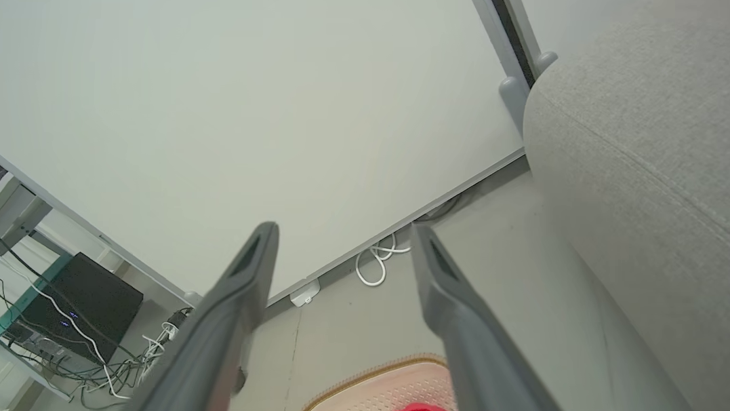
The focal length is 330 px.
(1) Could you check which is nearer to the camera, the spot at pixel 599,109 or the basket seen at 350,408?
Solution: the spot at pixel 599,109
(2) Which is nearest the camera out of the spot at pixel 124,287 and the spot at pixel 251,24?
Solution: the spot at pixel 251,24
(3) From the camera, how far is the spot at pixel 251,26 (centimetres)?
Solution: 58.3cm
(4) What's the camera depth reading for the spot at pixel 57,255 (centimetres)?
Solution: 180.2cm
